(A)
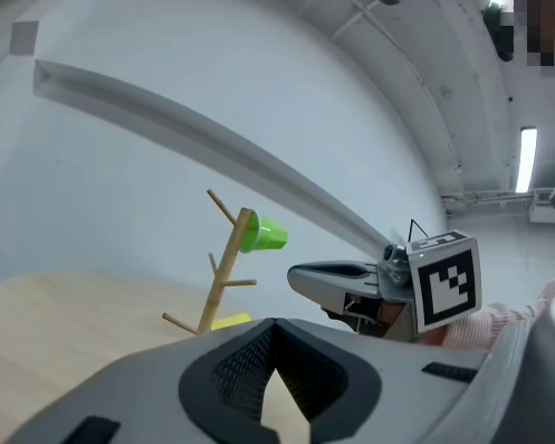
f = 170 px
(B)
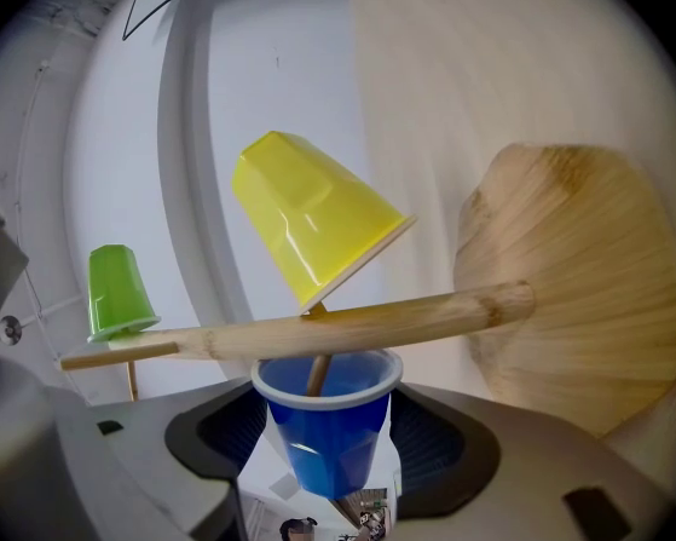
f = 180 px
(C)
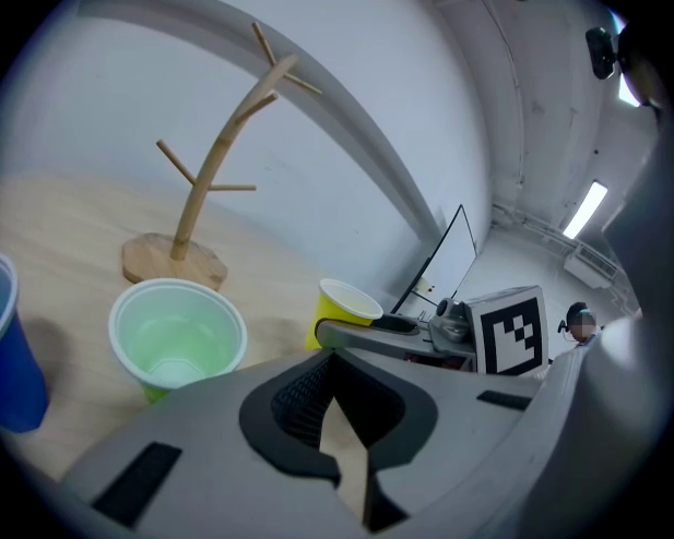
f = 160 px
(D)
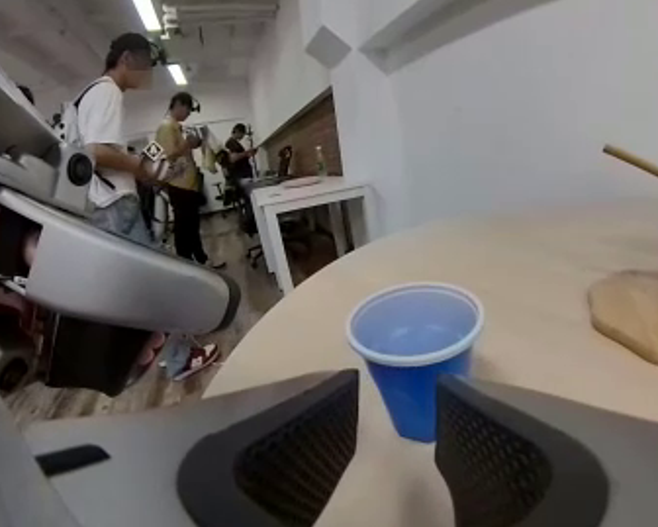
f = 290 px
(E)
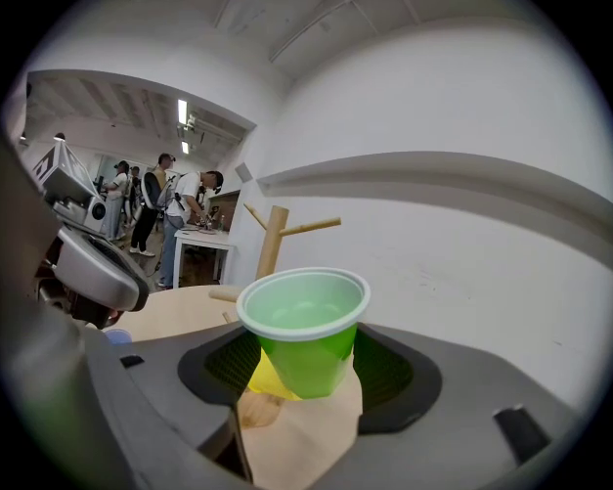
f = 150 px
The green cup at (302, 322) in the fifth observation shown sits 11.1 cm from the camera.
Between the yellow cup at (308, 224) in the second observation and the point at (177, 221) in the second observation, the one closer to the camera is the yellow cup at (308, 224) in the second observation.
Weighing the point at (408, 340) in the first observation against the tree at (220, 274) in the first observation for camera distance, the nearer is the point at (408, 340) in the first observation.
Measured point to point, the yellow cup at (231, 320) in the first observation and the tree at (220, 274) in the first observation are 10.5 cm apart.
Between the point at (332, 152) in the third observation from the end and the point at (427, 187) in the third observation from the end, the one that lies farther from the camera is the point at (427, 187) in the third observation from the end.
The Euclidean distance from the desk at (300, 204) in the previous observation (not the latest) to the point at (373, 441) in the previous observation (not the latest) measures 130.0 cm.
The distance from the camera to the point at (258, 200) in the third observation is 70.5 cm.
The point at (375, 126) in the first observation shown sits 132.3 cm from the camera.
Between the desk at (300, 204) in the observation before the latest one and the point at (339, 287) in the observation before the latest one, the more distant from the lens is the desk at (300, 204) in the observation before the latest one.
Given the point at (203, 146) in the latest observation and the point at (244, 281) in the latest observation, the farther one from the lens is the point at (203, 146) in the latest observation.
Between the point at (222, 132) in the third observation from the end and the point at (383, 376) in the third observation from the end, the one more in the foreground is the point at (383, 376) in the third observation from the end.
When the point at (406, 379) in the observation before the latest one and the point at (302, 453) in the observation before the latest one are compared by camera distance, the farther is the point at (406, 379) in the observation before the latest one.
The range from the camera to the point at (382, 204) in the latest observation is 66.0 cm.
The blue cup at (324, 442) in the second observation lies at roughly 5.4 cm from the camera.
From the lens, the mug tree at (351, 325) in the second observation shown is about 7.6 cm away.
